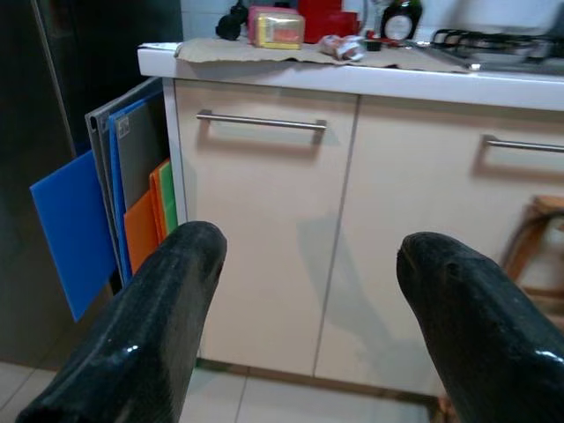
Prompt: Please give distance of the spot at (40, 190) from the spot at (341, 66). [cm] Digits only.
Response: 44.3

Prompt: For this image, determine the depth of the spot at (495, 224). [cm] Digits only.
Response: 56.1

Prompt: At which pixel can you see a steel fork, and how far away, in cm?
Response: no steel fork in view

